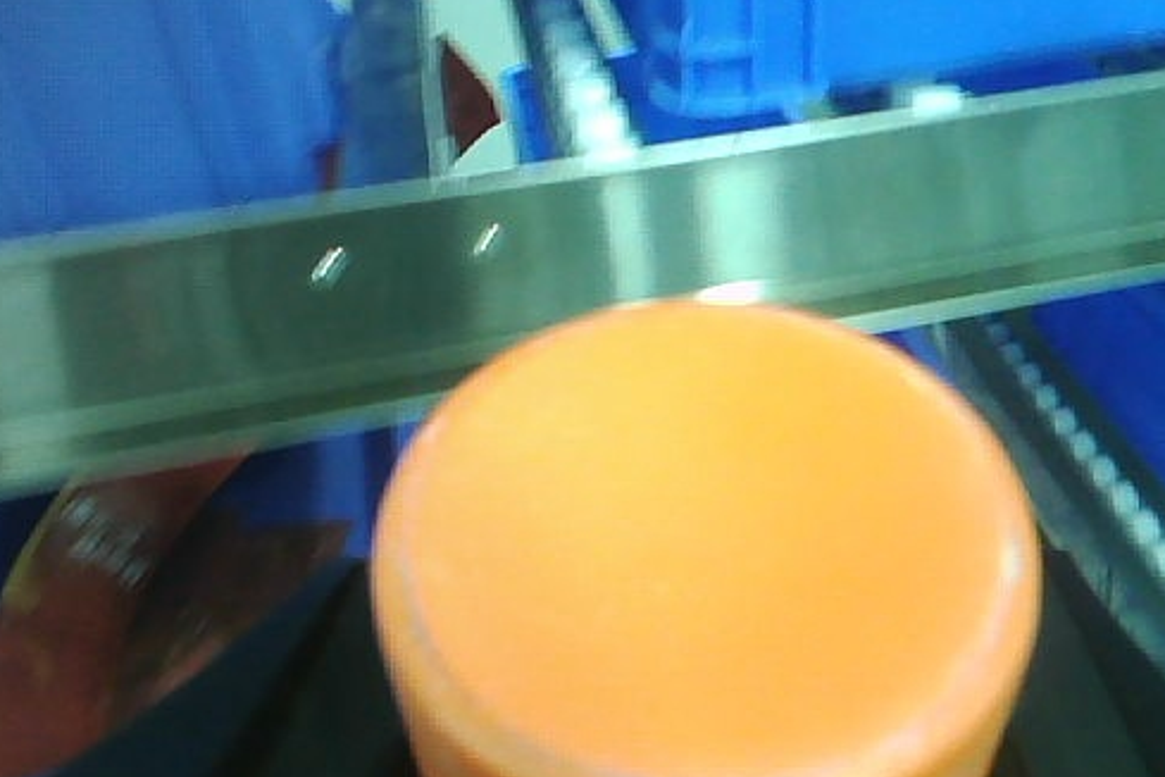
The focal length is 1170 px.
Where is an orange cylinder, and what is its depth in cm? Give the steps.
Position in the image: (708, 561)
Edges: (375, 610), (1039, 610)
Size in pixels = 1039 - 375 = 664 px
Real size ≈ 4.5 cm
Distance from the camera = focal length · real size / size in pixels = 1170 · 4.5 / 664 = 7.9 cm
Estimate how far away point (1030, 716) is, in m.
0.084
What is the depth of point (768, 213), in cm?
46.8
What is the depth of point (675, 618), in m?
0.076
